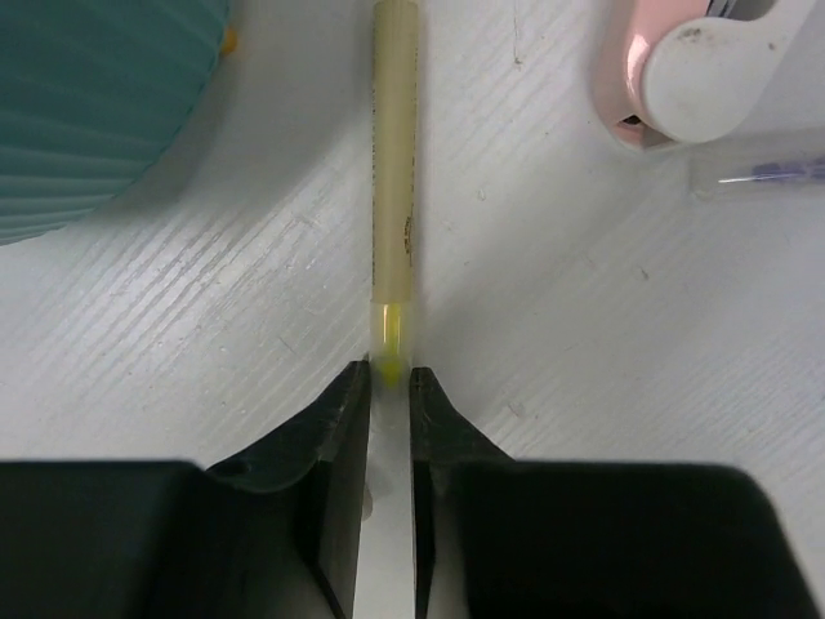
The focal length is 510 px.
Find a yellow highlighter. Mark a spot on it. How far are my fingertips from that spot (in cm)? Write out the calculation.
Where the fingertips would meet: pixel (388, 374), depth ≈ 14.9 cm
Yellow highlighter: pixel (393, 63), depth ≈ 12.6 cm
Forward = object depth − fingertip depth = 12.6 − 14.9 = -2.3 cm
Right of the fingertips ≈ 0.2 cm
Down from the fingertips ≈ -8.1 cm
Total distance = √(forward² + right² + down²) = √((-2.3)² + 0.2² + (-8.1)²) = 8.4 cm
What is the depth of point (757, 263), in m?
0.140
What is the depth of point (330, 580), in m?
0.075
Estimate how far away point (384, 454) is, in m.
0.156
